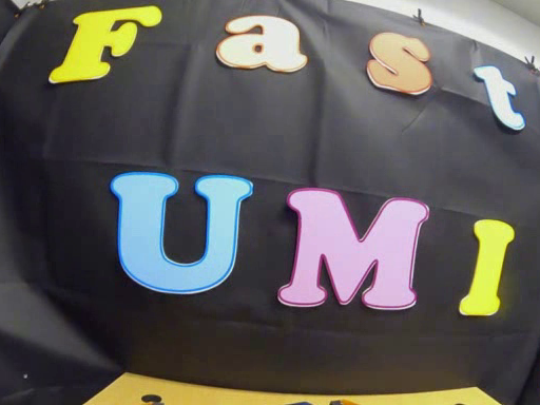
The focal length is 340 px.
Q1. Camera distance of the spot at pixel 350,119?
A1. 82 centimetres.

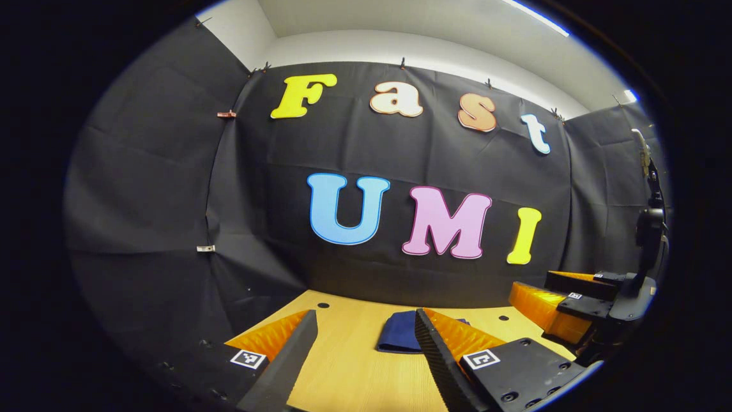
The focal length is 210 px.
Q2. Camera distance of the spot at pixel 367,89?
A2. 81 centimetres.

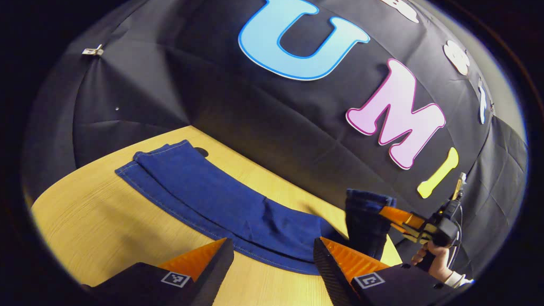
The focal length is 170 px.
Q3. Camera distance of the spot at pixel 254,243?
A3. 30 centimetres.

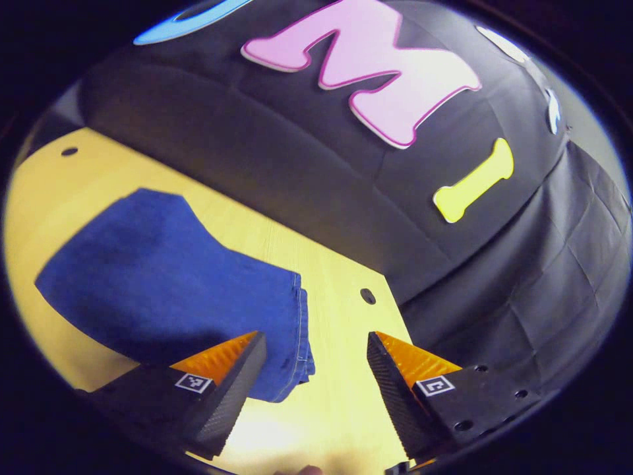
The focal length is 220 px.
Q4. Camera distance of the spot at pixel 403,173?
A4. 37 centimetres.

